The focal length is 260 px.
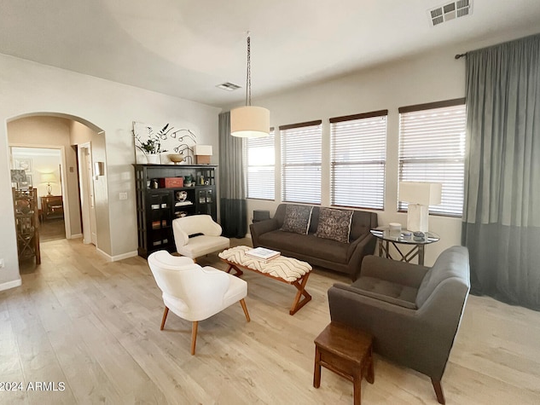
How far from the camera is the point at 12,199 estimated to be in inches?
135

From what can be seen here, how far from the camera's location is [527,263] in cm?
287

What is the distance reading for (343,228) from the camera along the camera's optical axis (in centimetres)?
401

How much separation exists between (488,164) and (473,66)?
1.16 m

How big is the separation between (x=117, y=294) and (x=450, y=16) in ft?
15.6

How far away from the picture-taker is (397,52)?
10.8ft

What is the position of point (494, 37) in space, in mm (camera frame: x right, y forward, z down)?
(2534, 2952, -1871)

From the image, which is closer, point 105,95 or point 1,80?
point 1,80

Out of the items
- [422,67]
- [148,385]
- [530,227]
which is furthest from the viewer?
[422,67]

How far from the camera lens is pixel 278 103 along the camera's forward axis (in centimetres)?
508

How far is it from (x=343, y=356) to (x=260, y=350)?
0.88 metres

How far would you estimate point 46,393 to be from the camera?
1818 millimetres

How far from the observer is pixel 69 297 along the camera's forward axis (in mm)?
3195

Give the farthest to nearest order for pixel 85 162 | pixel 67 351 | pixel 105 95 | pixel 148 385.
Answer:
pixel 85 162
pixel 105 95
pixel 67 351
pixel 148 385

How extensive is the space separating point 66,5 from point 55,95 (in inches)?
72.5

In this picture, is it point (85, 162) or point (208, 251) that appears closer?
point (208, 251)

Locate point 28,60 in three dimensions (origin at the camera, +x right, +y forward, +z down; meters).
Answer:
(-3.16, 3.41, -1.87)

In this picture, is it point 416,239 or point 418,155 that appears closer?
point 416,239

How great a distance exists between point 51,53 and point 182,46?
1.66m

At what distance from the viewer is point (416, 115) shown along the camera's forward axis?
3.59 meters

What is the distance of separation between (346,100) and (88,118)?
404 cm

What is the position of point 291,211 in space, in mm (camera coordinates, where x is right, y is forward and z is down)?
(382, 4692, 168)

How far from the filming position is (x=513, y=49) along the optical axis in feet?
9.27
